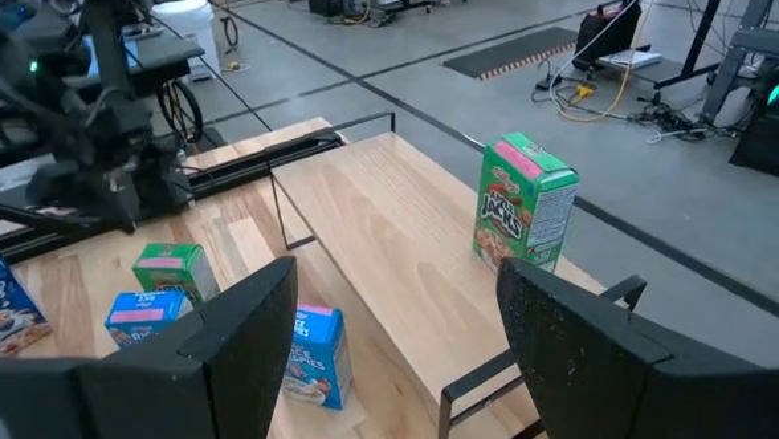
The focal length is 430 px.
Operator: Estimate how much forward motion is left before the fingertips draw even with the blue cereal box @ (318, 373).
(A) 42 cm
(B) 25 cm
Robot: B
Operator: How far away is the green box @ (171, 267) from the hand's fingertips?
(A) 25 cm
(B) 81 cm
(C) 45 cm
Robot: C
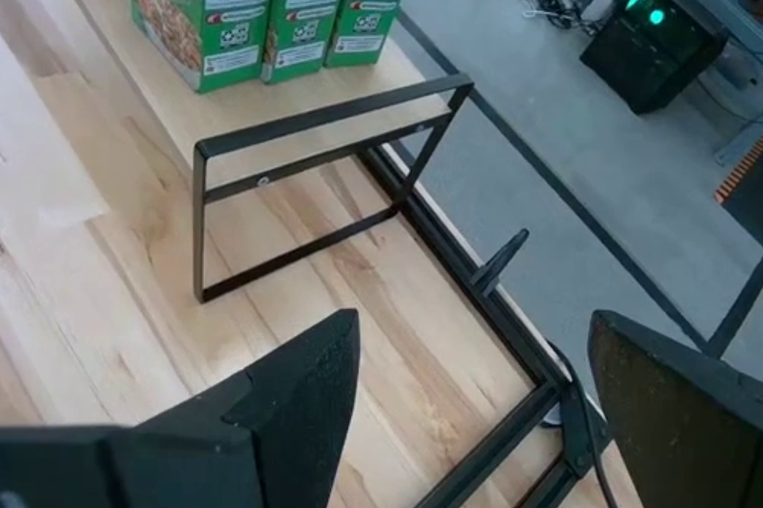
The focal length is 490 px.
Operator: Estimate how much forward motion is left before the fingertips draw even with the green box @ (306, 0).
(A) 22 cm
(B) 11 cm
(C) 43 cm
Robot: A
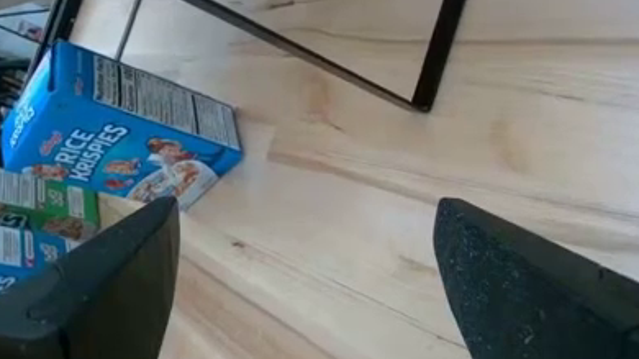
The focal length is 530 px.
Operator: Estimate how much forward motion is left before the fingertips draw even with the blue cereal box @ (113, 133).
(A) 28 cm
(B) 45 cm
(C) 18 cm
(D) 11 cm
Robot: C
